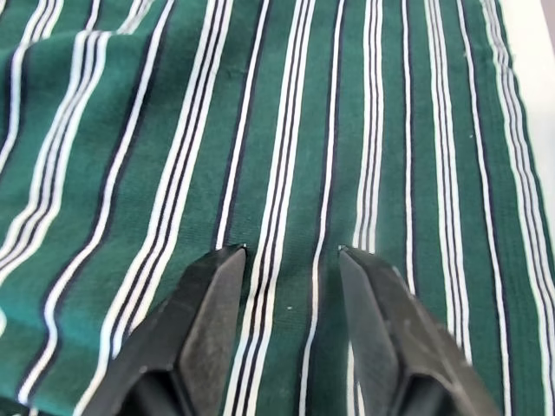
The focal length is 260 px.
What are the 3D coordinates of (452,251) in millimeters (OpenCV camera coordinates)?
(75, 11, 117)

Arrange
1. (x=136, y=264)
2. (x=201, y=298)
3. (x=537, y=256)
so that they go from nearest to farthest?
(x=201, y=298) < (x=136, y=264) < (x=537, y=256)

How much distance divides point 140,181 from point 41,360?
66 millimetres

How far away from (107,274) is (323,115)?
4.34 inches

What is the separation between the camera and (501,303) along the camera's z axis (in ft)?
0.367

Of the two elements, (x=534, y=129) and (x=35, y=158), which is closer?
(x=35, y=158)

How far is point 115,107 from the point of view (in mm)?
104

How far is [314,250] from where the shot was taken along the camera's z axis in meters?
0.106

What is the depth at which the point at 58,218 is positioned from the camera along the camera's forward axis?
94 mm

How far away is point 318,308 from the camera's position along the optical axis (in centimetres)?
10.1

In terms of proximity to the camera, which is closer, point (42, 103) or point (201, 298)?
point (201, 298)

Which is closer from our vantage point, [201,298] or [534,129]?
[201,298]

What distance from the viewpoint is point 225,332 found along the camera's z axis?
7.4 centimetres

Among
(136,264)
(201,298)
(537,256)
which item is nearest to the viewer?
(201,298)

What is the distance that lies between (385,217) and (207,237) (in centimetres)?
7.7

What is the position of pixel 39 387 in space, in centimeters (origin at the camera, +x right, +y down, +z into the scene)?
(-7.4, 4.9, 7.8)

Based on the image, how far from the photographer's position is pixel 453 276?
115mm

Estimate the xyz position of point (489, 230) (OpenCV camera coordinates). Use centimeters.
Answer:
(9.4, 0.2, 12.1)

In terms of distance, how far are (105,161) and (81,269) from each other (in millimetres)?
41

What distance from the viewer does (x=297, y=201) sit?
0.111 m

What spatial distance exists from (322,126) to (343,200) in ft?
0.124

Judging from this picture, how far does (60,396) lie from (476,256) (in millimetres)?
163

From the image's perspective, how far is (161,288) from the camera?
0.092 metres
